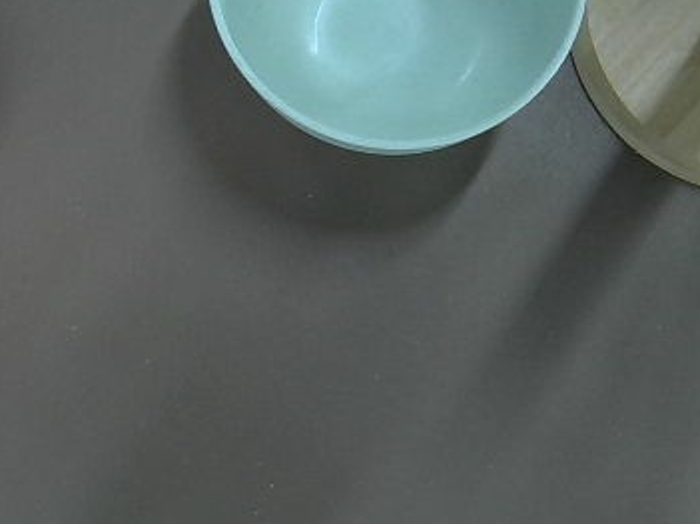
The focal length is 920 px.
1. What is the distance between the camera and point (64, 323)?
About 0.358 m.
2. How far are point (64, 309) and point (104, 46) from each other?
About 0.111 m.
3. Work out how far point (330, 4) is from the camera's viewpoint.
About 0.378 m.
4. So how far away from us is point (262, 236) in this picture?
About 0.369 m.
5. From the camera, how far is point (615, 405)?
About 0.365 m.
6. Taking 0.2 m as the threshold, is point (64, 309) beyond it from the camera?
Yes.
